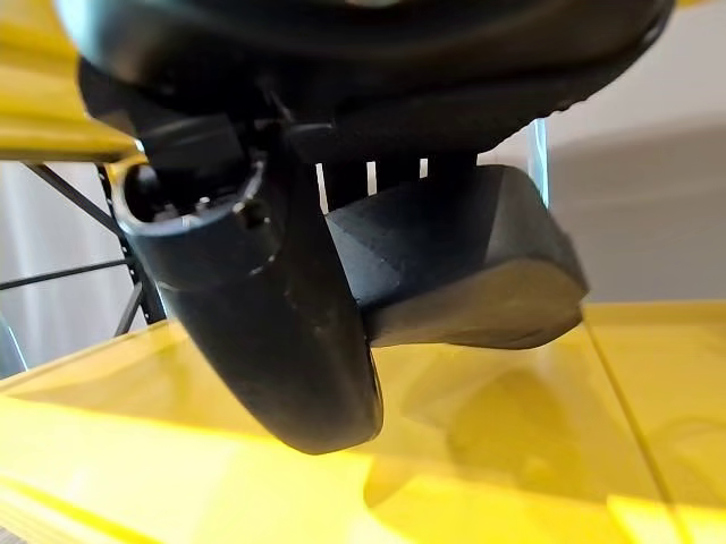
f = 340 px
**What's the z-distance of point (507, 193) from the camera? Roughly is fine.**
0.09 m from the camera.

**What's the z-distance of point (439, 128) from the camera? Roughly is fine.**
0.06 m from the camera.

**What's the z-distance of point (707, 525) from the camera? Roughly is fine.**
0.12 m from the camera.

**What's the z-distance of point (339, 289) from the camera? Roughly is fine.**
0.07 m from the camera.

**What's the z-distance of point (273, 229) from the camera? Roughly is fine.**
0.06 m from the camera.

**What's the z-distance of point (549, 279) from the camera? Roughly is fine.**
0.08 m from the camera.

